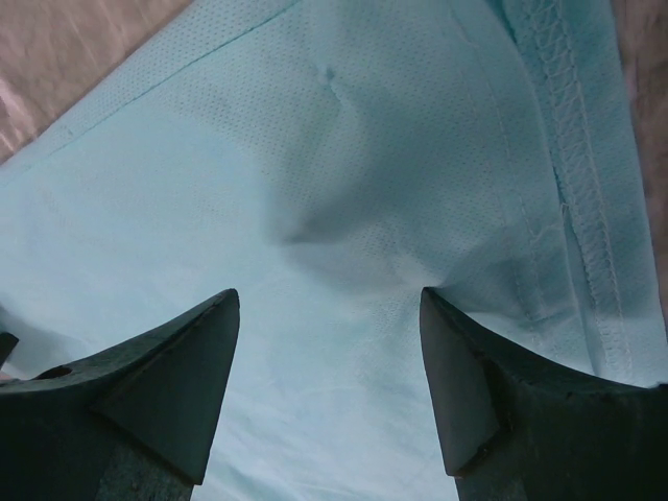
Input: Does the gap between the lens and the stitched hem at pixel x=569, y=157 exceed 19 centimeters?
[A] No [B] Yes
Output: A
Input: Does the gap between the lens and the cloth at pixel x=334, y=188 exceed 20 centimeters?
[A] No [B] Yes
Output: A
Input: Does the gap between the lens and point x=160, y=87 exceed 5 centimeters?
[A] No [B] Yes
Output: B
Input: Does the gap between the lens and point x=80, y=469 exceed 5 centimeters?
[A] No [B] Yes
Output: B
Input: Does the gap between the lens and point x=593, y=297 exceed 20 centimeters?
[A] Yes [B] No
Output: B
